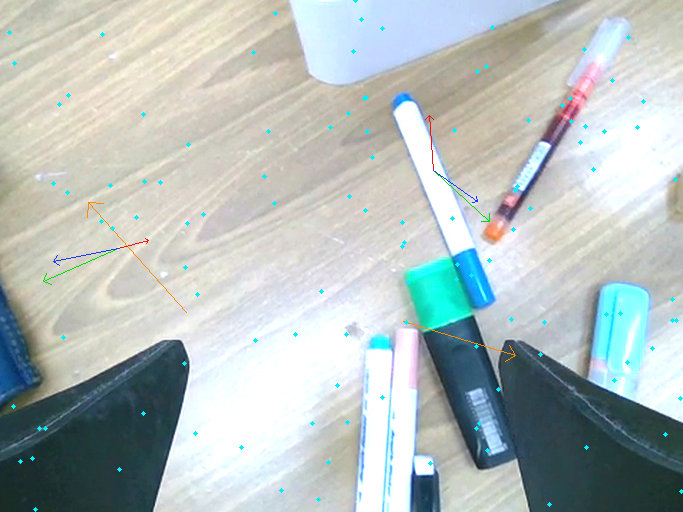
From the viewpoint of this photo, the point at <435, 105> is 12.4 inches away.
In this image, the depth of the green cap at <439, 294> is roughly 11.0 inches.
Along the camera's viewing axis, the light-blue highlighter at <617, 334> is 10.5 inches out.
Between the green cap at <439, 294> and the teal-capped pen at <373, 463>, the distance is 3.5 inches.
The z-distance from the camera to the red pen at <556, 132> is 11.7 inches.
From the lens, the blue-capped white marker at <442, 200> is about 11.6 inches away.
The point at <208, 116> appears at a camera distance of 12.8 inches.
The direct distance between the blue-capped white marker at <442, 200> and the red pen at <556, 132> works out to 2.8 inches.
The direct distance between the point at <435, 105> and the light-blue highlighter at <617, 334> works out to 6.1 inches.
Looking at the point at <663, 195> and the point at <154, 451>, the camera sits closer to the point at <154, 451>.
